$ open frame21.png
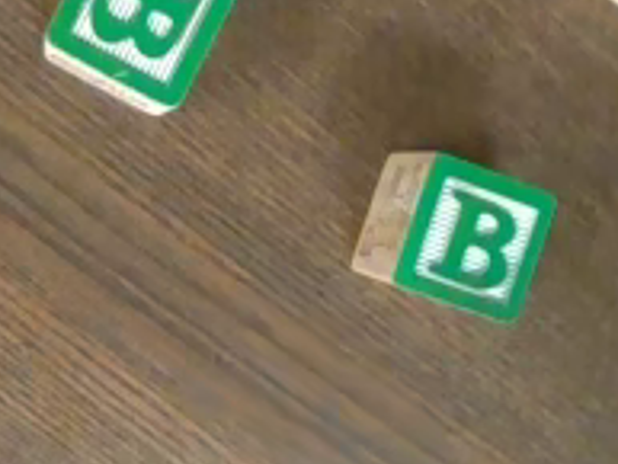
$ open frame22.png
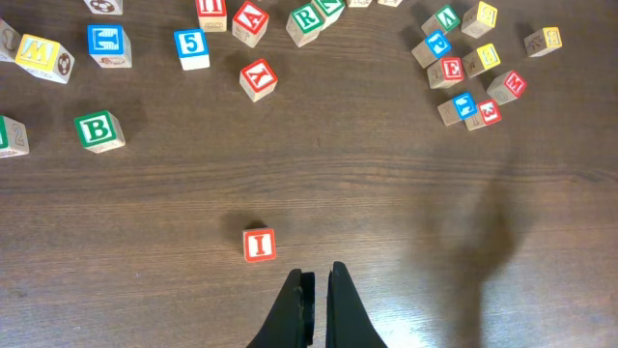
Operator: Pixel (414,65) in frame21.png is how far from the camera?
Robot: 0.249 meters
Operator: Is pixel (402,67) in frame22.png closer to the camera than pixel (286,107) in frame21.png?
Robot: No
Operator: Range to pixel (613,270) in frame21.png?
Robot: 0.265 meters
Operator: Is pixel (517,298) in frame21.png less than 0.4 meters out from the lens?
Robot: Yes
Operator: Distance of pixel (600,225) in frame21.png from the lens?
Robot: 0.264 meters
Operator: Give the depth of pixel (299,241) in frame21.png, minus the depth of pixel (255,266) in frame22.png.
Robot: -0.104 meters
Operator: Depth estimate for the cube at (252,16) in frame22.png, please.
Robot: 0.346 meters
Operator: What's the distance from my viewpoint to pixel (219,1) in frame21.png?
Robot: 0.209 meters
